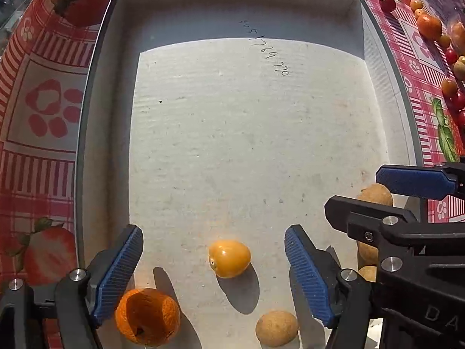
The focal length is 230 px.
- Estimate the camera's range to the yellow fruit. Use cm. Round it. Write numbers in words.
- Twelve centimetres
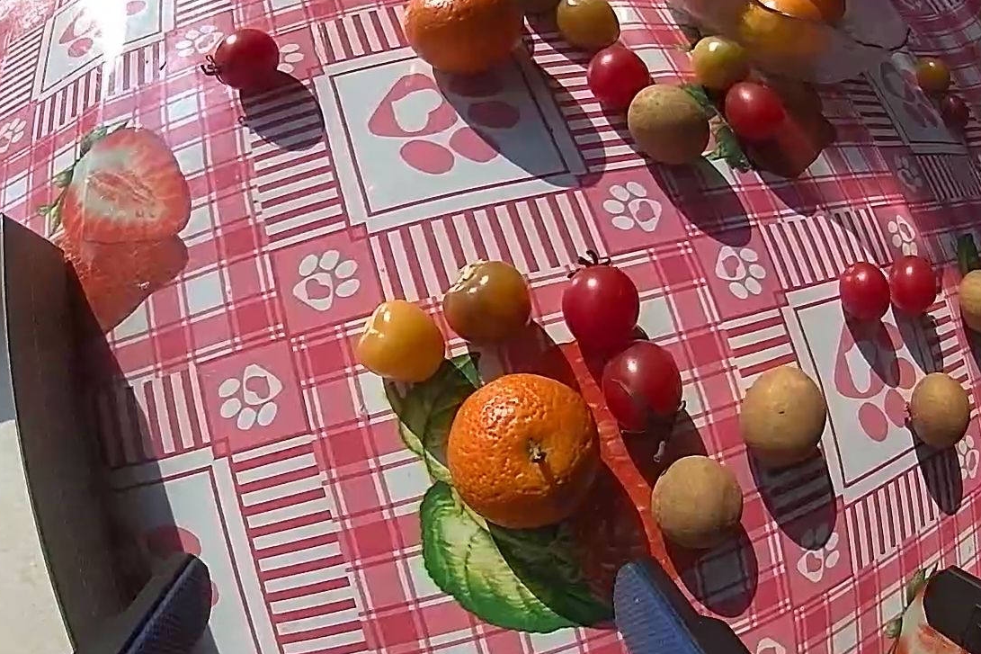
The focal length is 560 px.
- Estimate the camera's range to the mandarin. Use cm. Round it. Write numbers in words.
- Twelve centimetres
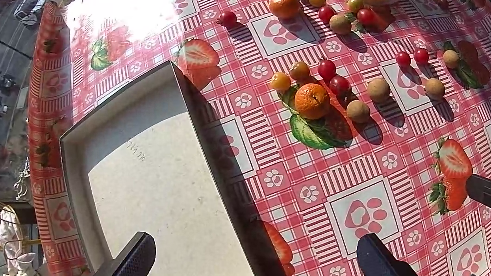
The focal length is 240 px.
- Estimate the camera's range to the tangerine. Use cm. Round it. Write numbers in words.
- Twenty-three centimetres
